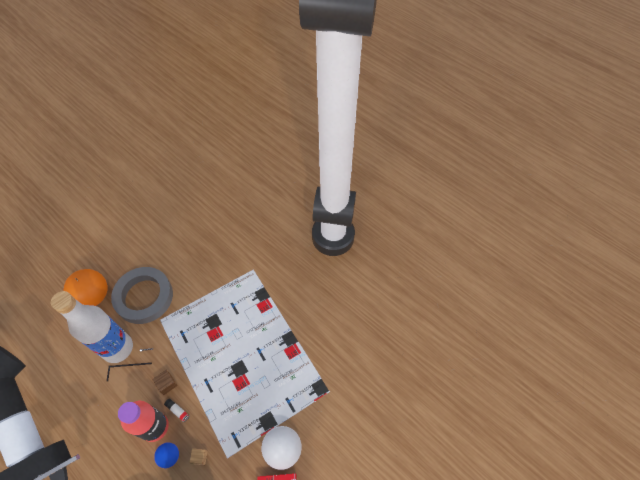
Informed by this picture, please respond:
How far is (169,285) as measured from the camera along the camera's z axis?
0.956m

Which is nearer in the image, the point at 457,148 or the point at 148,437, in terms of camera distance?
the point at 148,437

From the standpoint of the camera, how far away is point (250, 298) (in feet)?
3.176

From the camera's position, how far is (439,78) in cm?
129.8

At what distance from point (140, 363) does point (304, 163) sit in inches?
22.54

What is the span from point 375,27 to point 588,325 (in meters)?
0.996

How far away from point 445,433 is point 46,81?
1.313m

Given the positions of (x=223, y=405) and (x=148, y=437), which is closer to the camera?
(x=148, y=437)

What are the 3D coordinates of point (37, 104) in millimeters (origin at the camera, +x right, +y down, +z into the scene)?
(-740, -355, 1244)

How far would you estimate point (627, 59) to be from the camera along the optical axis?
133.9 cm

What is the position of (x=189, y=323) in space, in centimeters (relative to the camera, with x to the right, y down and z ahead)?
(-25.8, 16.5, 94.1)

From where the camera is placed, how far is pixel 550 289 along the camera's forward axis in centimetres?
98.0

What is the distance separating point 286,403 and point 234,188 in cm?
50.3

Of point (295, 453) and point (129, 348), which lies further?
point (129, 348)

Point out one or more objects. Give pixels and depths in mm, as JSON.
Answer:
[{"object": "block", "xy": [164, 382], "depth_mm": 854}]

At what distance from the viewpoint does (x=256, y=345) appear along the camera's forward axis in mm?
918

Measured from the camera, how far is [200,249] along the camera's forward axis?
1026mm

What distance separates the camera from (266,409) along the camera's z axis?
33.80 inches
